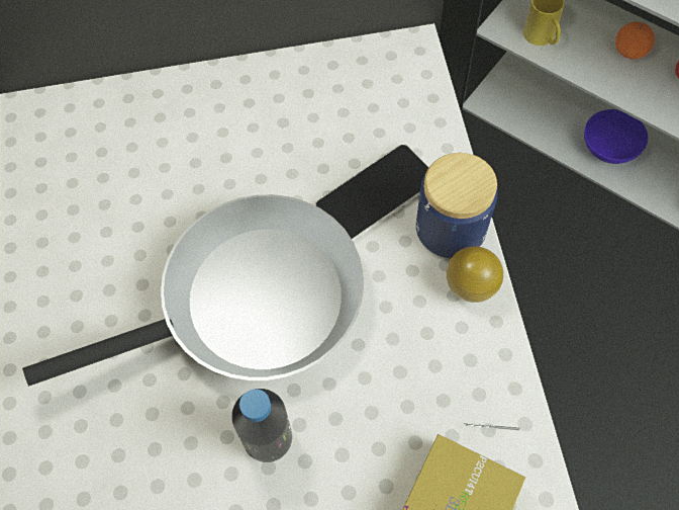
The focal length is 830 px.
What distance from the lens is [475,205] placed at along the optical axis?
94.0 centimetres

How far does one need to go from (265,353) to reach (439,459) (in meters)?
0.24

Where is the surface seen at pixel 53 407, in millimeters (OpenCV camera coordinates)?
(-335, 178, 961)

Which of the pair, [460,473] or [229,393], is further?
[229,393]

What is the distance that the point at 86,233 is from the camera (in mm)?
1063

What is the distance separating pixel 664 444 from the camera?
187.4 centimetres

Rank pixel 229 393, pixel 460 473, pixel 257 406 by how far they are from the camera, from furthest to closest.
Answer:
pixel 229 393
pixel 460 473
pixel 257 406

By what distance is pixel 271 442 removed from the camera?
859 millimetres

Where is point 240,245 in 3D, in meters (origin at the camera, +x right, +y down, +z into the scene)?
(-0.124, -0.012, 1.047)

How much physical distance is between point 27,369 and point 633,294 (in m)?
1.54

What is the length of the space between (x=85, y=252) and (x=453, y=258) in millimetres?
463

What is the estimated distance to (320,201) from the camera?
1068 mm

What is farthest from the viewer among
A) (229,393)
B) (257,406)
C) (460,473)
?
(229,393)

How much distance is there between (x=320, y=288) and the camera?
40.08 inches

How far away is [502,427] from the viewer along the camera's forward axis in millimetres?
939

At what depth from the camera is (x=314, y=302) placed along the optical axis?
1010 millimetres

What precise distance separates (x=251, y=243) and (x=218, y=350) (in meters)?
0.15

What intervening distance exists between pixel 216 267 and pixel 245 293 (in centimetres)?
5.2

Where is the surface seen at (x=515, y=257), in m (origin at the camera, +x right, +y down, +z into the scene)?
(0.436, 0.006, 2.085)

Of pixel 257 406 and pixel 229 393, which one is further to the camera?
pixel 229 393

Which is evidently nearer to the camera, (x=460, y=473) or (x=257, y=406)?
(x=257, y=406)

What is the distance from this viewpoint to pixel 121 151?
44.03 inches

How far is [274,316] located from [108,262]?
0.23 meters
